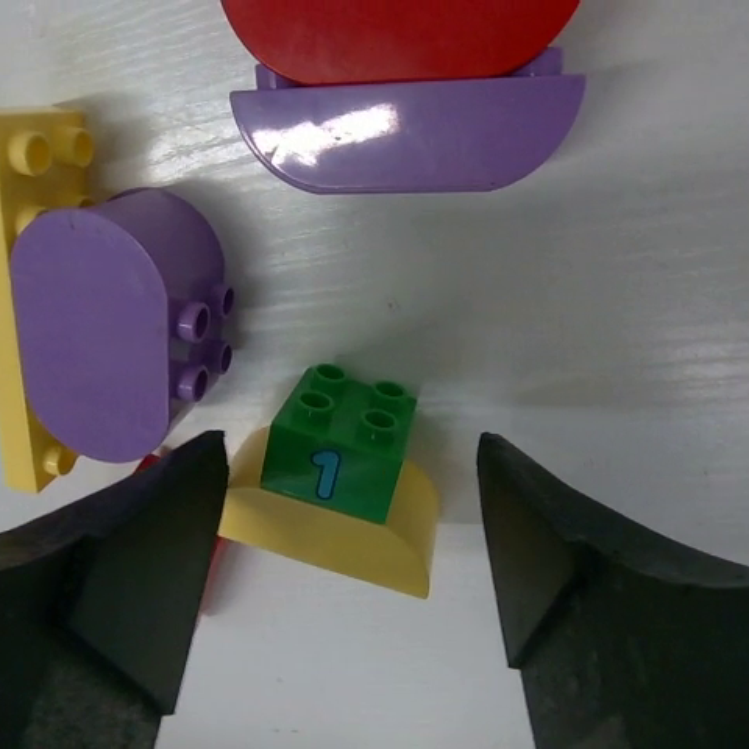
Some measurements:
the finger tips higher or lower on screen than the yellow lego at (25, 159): Lower.
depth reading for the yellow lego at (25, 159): 12.9 cm.
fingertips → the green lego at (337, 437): 0.4 cm.
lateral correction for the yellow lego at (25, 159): Left.
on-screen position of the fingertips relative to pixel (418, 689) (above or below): Above.
